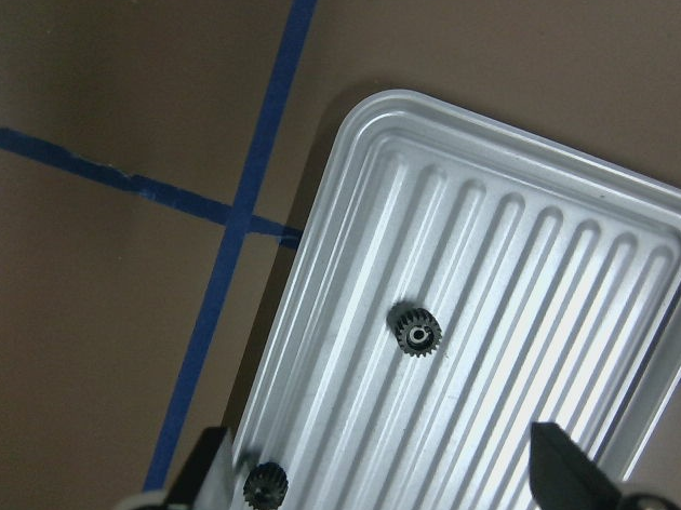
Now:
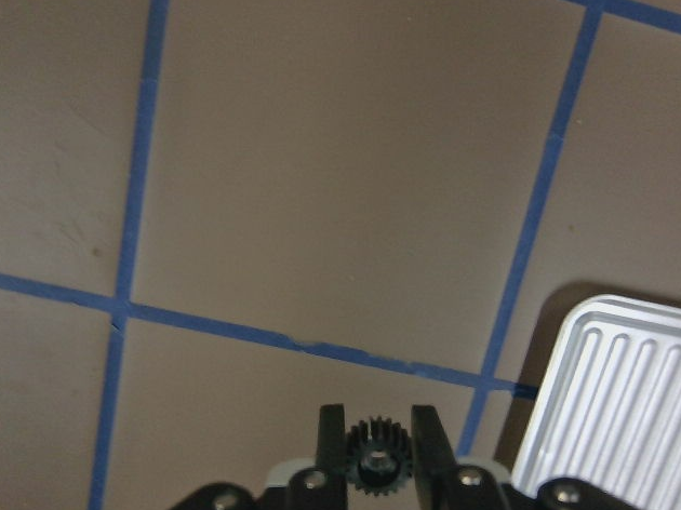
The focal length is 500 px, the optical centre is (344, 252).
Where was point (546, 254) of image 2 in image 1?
[332, 29]
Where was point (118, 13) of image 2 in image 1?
out of view
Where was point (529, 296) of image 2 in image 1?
[306, 92]
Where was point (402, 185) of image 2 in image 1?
out of view
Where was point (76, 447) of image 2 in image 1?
out of view
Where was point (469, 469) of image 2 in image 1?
on the gripper
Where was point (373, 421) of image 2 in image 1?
moved
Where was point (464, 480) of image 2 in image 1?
on the gripper
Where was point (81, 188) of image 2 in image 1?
out of view
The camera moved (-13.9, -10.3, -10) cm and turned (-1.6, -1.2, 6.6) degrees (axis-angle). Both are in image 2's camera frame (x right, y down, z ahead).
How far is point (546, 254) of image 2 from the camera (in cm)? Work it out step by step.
Same point in image 1: (332, 29)
Lens distortion: small
Without the rotation = (332, 29) rotated by (1.6, 1.2, -6.6) degrees = (316, 15)
Shift in y = 15 - 254 = -239 px
Pixels from centre = 15 - 252 = -237 px
Depth = (focal length × move down - pixels from centre × move ahead) / shift = (500 × (-10.3) - (-237) × (-10)) / (-239) = (-5150 - 2370) / (-239) = -7520 / (-239) = 31.5 cm
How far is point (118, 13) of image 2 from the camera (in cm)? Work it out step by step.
Same point in image 1: out of view, so can't triangulate
Estimated depth ≈ 27.2 cm
